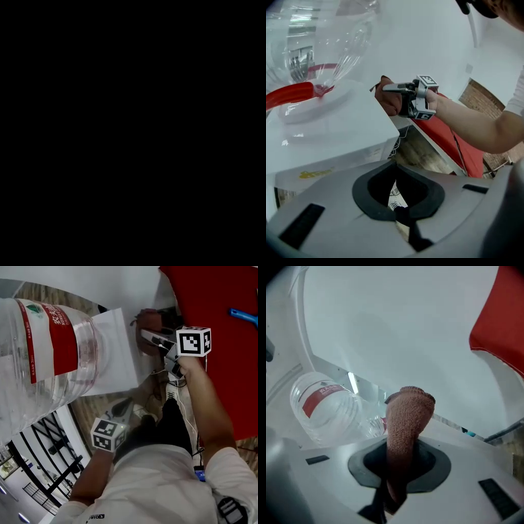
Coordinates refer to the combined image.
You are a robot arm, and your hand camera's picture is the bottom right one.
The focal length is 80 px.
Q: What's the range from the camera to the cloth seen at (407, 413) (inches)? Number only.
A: 3
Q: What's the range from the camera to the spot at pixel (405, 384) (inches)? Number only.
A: 15
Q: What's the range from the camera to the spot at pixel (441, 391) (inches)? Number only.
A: 12
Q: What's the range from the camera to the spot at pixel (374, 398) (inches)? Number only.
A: 167
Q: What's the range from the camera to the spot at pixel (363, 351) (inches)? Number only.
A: 14
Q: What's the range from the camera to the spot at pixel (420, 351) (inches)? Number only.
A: 10
